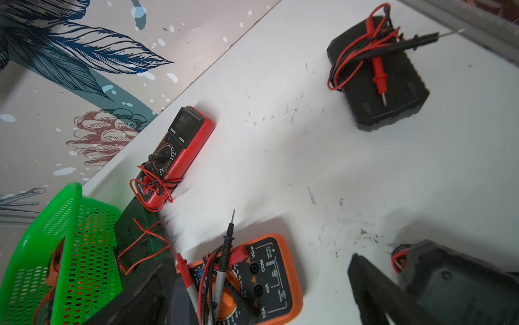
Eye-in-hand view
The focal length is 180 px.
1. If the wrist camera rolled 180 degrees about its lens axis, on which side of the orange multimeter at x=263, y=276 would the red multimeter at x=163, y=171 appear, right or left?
right
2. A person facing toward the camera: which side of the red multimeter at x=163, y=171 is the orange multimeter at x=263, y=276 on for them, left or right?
left
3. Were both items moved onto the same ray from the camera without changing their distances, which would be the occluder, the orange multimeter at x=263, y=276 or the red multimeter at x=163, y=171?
the orange multimeter
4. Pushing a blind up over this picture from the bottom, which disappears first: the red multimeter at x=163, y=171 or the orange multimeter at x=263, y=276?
the orange multimeter
